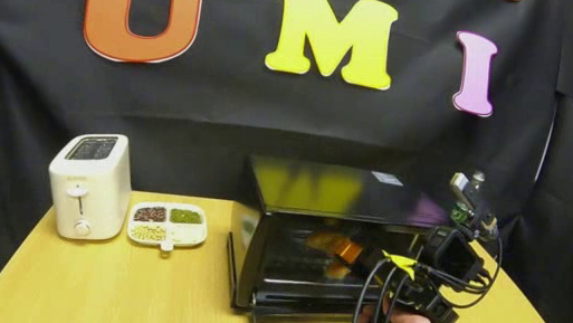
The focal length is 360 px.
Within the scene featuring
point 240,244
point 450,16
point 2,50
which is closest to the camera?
point 240,244

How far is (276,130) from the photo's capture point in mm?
874

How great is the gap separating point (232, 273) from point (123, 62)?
1.911ft

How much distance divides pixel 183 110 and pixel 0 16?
20.95 inches

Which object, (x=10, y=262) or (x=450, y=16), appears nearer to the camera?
(x=10, y=262)

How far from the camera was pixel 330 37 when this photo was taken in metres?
0.848

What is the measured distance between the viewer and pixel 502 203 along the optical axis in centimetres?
108.4

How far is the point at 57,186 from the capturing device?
483 mm

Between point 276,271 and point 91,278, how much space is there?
28.2 centimetres

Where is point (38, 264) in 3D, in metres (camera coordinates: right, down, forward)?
(-0.388, 0.170, 0.440)

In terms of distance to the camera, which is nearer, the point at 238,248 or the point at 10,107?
the point at 238,248

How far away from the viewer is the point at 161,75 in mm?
766

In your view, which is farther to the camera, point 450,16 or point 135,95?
point 450,16

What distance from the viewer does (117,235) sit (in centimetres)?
57.7

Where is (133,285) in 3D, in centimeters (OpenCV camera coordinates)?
(-22.4, 20.4, 46.0)

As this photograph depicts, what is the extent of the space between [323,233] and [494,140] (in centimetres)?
86.2

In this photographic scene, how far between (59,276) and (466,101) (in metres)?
1.110

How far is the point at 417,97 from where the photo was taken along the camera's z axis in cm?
94.7

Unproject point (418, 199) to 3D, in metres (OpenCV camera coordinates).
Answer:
(0.223, 0.061, 0.571)

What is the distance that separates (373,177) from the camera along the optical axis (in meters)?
0.626

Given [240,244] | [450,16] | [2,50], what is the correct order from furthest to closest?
[450,16], [2,50], [240,244]

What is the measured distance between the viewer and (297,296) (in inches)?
18.81

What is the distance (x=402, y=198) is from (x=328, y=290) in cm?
20.3
